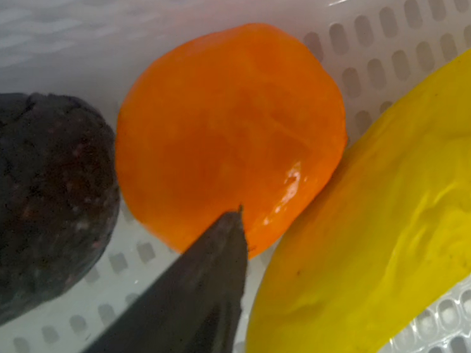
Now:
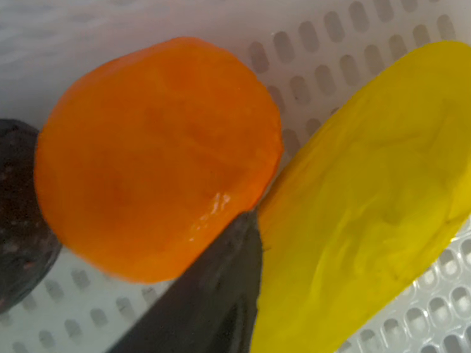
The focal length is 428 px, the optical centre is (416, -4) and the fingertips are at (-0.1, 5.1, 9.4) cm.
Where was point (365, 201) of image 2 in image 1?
[442, 189]
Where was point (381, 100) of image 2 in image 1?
[449, 94]
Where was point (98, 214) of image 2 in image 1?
[183, 193]
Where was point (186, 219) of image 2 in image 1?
[269, 201]
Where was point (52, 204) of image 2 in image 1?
[133, 182]
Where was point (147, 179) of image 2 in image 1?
[235, 160]
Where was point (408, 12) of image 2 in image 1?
[460, 13]
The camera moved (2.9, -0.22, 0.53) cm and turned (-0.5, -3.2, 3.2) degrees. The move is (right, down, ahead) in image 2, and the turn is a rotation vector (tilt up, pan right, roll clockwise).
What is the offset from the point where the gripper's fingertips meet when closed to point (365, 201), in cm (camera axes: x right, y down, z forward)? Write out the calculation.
Same point in image 1: (442, 189)
Lens distortion: small
With the camera's turn undone = (442, 189) rotated by (0.5, 3.2, -3.2) degrees = (477, 183)
Shift in x = 477 - 365 = 112 px
Pixels from centre = 477 - 416 = 61 px
Depth = (focal length · move right - pixels from centre · move ahead) / shift = (428 · 2.9 - 61 · 0.53) / 112 = (1241.2 - 32.33) / 112 = 1208.87 / 112 = 10.8 cm
Right of the camera ≈ -1.3 cm
Down from the camera ≈ 4.9 cm
Offset = (right, down, depth) - fingertips = (-1.3, 4.9, 10.8) - (-0.1, 5.1, 9.4) = (-1.2, -0.2, 1.4) cm
If I closed now, would that point be between the fingertips? maybe
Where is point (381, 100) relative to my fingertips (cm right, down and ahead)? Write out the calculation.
Same point in image 1: (449, 94)
Lens distortion: small
With the camera's turn undone = (449, 94) rotated by (0.5, 3.2, -3.2) degrees = (478, 88)
Shift in x = 478 - 381 = 97 px
Pixels from centre = 478 - 416 = 62 px
Depth = (focal length · move right - pixels from centre · move ahead) / shift = (428 · 2.9 - 62 · 0.53) / 97 = (1241.2 - 32.86) / 97 = 1208.34 / 97 = 12.5 cm
Right of the camera = (x - centre x) · depth / focal length = (381 - 416) · 12.5 / 428 = -1.0 cm
Down from the camera = (y - centre y) · depth / focal length = (100 - (-4)) · 12.5 / 428 = 3.0 cm
Offset = (right, down, depth) - fingertips = (-1.0, 3.0, 12.5) - (-0.1, 5.1, 9.4) = (-0.9, -2.1, 3.1) cm
If I closed now, would that point be between the fingertips? no
